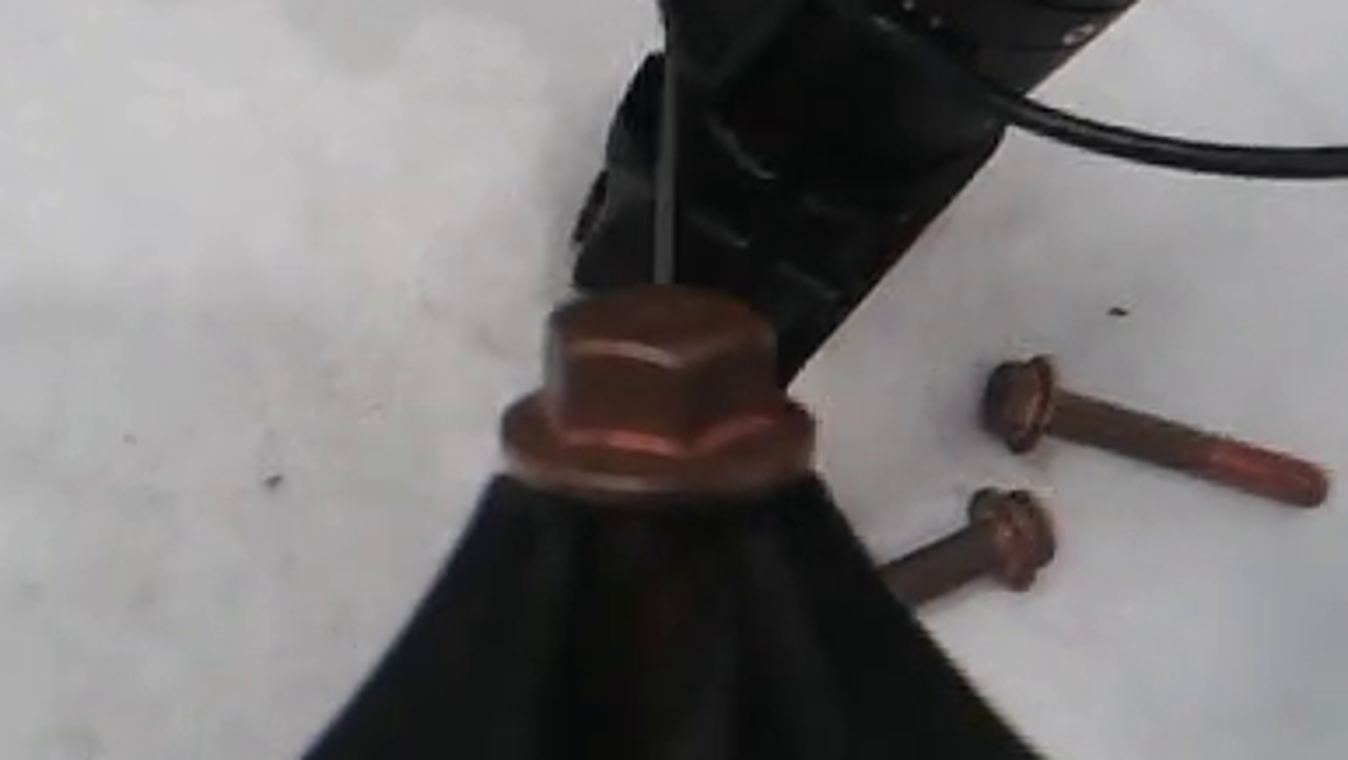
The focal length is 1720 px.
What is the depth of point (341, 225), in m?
0.35
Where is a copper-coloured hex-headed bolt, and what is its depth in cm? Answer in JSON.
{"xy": [656, 401], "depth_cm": 10.7}
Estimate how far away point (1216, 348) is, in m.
0.37
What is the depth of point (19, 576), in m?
0.30
